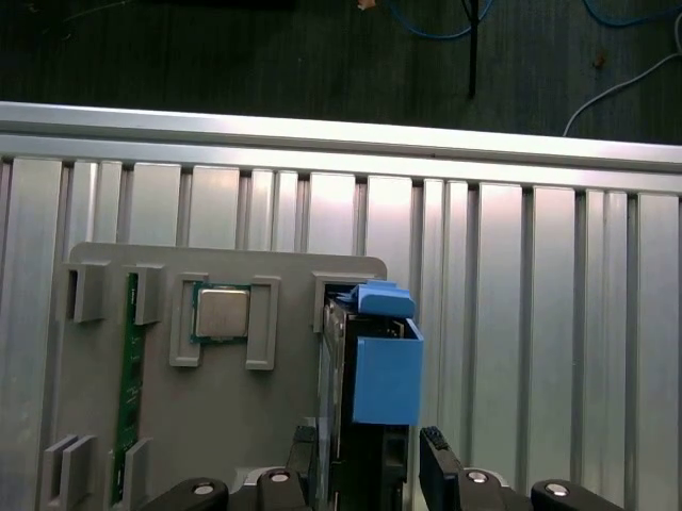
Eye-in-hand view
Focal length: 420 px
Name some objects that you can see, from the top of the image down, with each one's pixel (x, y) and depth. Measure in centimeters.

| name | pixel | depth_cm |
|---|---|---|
| blue cable | [658, 16] | 117.5 |
| green RAM module | [131, 381] | 24.9 |

